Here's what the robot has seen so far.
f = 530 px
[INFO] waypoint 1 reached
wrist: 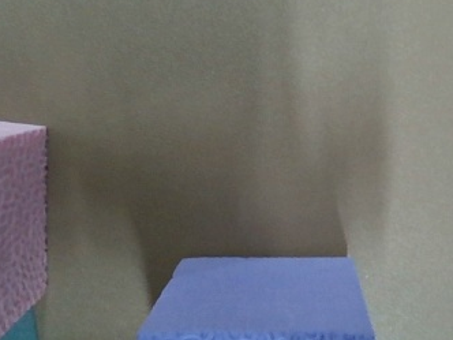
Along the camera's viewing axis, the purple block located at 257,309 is 15 cm out.
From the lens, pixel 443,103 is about 17 cm away.
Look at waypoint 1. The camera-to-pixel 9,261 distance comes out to 17 cm.
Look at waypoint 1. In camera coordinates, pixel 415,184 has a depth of 18 cm.
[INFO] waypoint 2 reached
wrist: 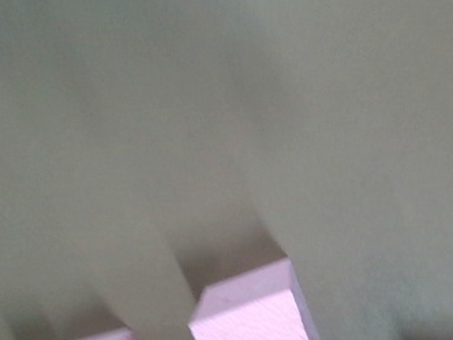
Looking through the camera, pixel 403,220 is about 34 cm away.
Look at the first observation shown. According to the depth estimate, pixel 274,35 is 17 cm from the camera.
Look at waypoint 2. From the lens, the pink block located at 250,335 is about 29 cm away.
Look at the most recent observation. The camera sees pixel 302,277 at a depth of 35 cm.
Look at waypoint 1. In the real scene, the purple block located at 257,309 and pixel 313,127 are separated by 7 cm, point to point.
